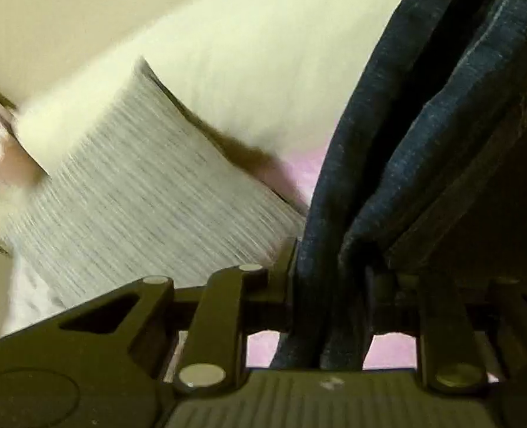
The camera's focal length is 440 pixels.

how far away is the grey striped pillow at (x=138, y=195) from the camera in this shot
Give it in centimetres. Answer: Around 62.1 centimetres
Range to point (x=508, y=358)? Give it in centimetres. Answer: Around 7.0 centimetres
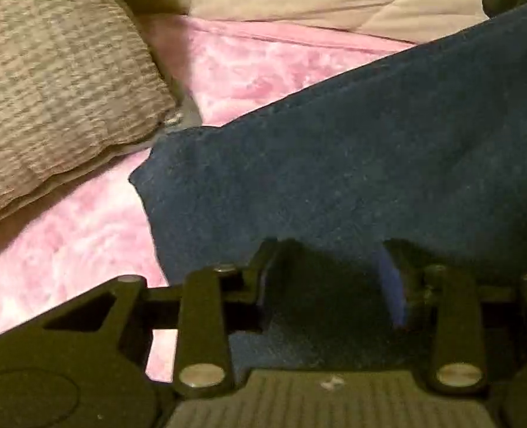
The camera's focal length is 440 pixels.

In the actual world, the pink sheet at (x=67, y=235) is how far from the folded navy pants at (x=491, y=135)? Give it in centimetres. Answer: Around 37.8 centimetres
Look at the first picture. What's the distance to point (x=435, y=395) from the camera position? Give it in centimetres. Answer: Around 6.1 centimetres
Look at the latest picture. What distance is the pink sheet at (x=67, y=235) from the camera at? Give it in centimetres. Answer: Around 39.8 centimetres
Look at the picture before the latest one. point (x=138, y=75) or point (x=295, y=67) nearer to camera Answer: Point (x=295, y=67)
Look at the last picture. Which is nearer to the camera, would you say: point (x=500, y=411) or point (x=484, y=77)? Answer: Point (x=500, y=411)
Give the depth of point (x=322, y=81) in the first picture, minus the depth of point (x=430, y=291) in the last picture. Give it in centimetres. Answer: 46.6 centimetres
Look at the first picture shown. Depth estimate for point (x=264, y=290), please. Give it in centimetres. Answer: Around 10.8 centimetres
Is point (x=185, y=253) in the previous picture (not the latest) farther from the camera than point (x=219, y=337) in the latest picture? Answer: Yes
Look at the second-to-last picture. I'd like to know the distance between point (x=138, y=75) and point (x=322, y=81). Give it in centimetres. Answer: Around 30.7 centimetres
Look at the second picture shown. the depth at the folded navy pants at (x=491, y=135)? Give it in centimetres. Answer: Around 15.0 centimetres
